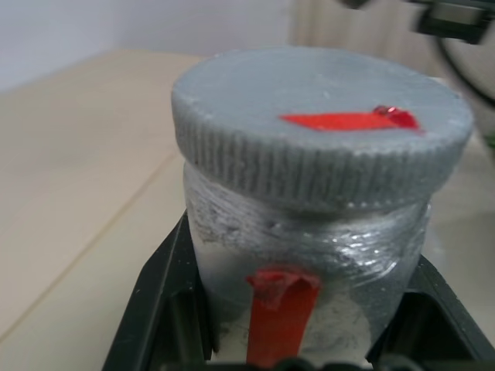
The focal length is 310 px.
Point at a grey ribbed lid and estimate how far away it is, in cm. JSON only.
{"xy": [365, 169], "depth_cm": 4.7}
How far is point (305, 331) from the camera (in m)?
0.057
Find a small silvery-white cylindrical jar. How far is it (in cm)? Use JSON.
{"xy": [302, 178], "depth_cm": 4.9}
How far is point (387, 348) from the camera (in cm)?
6.5
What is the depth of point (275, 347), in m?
0.059
